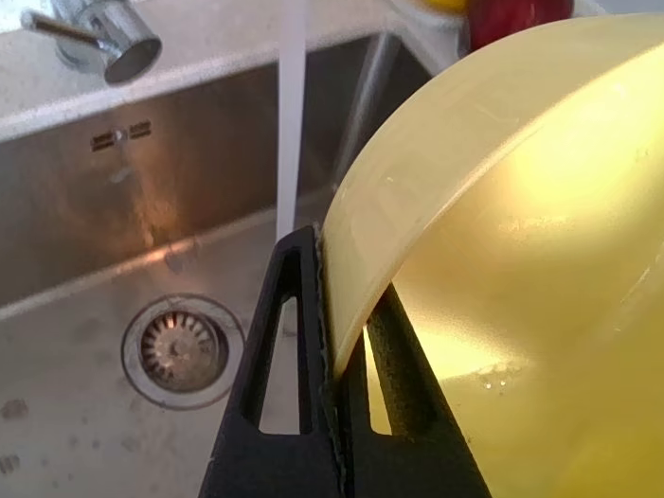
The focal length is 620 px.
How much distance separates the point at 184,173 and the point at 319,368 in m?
0.490

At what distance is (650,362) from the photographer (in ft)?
0.555

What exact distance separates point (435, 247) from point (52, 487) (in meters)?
0.466

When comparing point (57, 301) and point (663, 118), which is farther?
point (57, 301)

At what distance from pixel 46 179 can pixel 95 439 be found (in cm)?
23.5

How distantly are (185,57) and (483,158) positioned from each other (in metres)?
0.441

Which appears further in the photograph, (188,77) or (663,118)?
(188,77)

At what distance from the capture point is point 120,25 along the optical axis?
0.416m

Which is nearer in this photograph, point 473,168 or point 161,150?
point 473,168

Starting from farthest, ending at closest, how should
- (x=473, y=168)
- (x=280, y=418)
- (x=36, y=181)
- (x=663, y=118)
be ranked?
(x=280, y=418)
(x=36, y=181)
(x=663, y=118)
(x=473, y=168)

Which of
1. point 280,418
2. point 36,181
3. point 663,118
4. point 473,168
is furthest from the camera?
point 280,418

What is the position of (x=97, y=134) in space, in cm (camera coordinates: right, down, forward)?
(-18.3, -8.9, 46.3)

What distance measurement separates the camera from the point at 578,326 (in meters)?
0.178

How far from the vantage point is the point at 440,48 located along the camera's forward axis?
0.555 meters

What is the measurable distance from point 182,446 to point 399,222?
1.633 feet

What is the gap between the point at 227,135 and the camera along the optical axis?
1.816ft

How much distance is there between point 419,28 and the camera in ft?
1.870

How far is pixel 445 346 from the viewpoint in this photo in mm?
178

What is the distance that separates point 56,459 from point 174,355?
0.144 metres

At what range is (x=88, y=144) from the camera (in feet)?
1.524

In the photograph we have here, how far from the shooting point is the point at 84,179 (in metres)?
0.491

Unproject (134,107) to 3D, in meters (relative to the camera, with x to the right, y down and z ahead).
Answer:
(-0.154, -0.110, 0.468)

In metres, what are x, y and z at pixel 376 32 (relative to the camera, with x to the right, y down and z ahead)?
(0.037, -0.194, 0.568)
